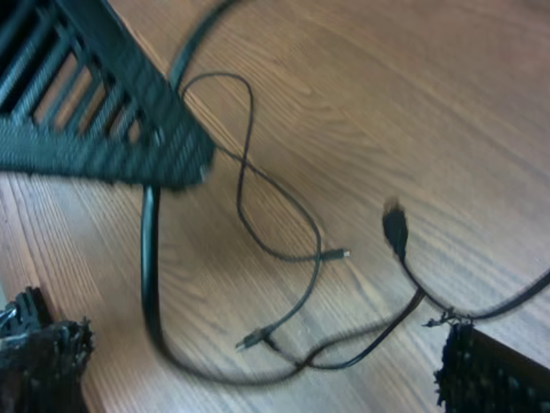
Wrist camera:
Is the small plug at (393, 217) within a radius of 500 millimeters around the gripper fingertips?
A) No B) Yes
B

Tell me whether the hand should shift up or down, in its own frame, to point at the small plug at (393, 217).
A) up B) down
B

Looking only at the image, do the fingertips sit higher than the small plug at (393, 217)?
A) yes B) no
B

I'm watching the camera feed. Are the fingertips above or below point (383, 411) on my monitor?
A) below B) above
B

